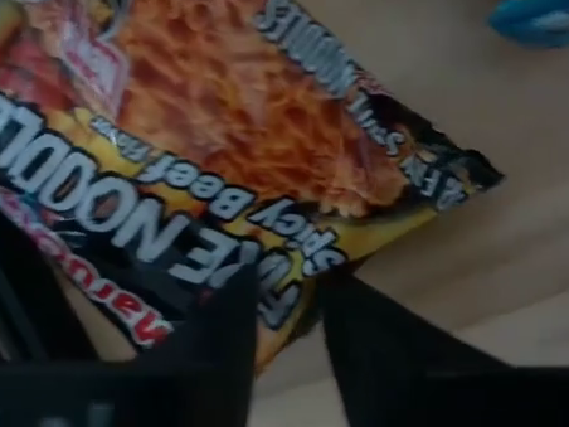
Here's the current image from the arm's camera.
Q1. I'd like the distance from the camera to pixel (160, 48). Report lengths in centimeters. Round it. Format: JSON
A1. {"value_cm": 9}

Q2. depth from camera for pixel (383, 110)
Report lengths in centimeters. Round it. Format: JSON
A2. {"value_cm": 9}

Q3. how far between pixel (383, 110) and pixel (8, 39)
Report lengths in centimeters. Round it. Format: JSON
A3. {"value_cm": 10}

